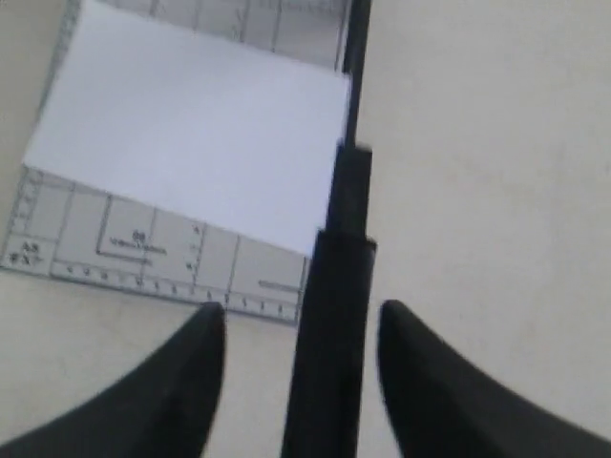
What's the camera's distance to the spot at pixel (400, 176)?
31.7cm
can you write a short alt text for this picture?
a blurry close-up of a long dark rod next to a flat piece with printed markings and a blank rectangle on it, on a pale surface.
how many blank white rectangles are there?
just one
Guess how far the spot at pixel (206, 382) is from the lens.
10.1cm
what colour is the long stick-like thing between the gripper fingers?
it's black.
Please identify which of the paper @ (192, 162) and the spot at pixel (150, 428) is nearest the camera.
the spot at pixel (150, 428)
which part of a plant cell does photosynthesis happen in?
the chloroplasts
